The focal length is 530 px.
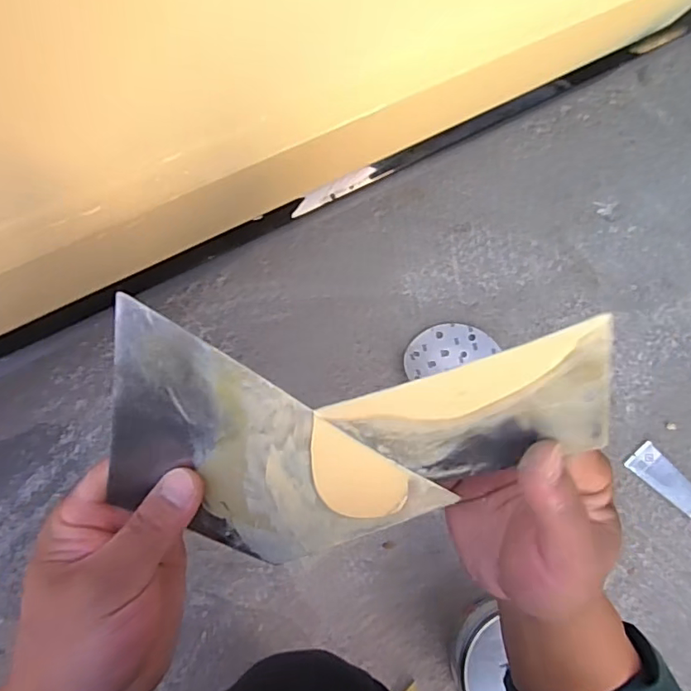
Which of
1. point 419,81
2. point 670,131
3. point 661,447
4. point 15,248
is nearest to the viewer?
point 15,248

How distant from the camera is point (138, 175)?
0.31 meters

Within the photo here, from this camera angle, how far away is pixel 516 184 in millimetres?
810

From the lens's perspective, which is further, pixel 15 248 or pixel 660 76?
pixel 660 76

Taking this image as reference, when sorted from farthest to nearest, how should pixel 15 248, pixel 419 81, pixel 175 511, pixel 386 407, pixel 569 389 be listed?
pixel 419 81 → pixel 15 248 → pixel 175 511 → pixel 386 407 → pixel 569 389

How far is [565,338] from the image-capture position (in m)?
0.17

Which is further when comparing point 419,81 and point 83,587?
point 419,81

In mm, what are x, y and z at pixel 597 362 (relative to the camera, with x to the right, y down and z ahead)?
(88, 6, 181)

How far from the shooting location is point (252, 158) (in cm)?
34.5

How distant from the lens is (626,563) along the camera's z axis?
2.107 feet

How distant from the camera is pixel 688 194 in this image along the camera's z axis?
2.585 ft

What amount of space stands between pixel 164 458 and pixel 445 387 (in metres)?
0.14

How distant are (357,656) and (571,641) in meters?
0.45

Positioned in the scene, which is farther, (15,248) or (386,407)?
(15,248)

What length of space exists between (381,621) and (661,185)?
0.75 m

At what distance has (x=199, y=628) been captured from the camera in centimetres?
65.0

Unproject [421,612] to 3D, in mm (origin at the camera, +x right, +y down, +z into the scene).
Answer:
(98, 341, 644)

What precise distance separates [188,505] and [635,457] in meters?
0.63

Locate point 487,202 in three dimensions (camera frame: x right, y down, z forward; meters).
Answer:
(0.216, -0.215, 0.807)

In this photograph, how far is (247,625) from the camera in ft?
2.13

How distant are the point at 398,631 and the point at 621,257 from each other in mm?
609

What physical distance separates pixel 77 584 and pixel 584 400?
0.23 m

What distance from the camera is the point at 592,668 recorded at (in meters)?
0.27
